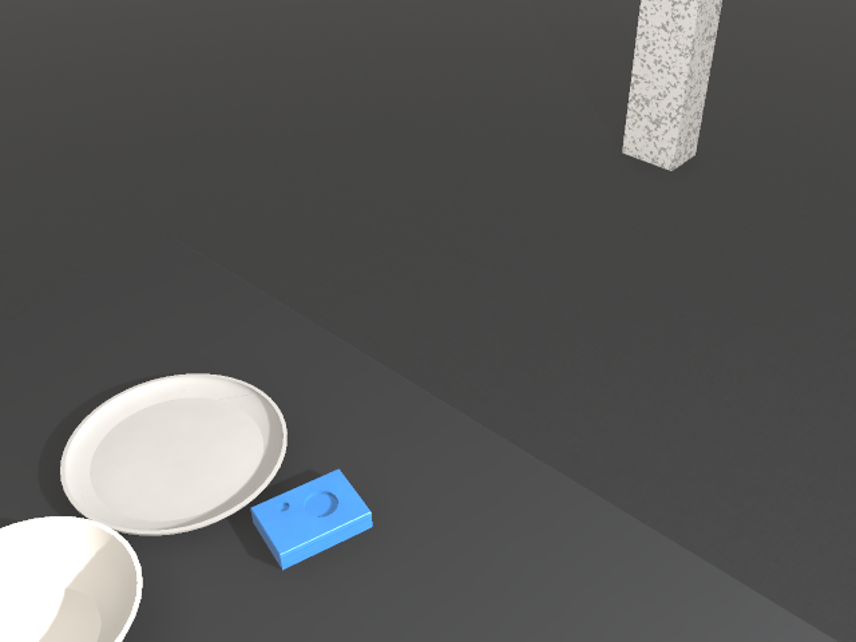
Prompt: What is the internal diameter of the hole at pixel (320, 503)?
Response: About 2.3 centimetres

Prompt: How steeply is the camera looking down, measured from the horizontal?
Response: About 38°

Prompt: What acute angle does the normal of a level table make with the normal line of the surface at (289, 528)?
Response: About 0°

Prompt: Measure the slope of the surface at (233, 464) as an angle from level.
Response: About 0°

